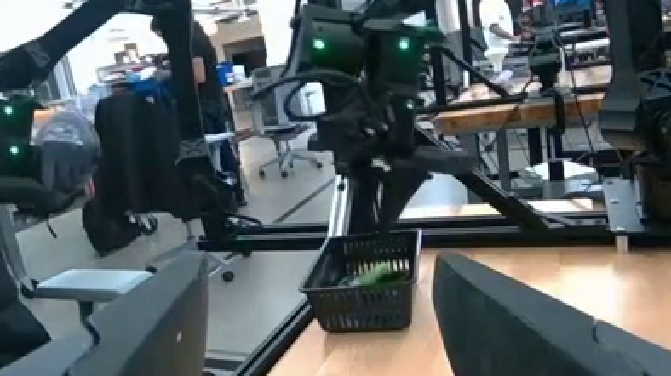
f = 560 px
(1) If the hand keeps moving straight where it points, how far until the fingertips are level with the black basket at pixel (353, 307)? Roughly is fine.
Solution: About 35 centimeters.
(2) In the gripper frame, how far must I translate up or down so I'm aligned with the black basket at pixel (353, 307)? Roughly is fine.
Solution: Move 24 centimeters down.
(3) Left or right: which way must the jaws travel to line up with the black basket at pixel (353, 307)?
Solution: My answer: right.
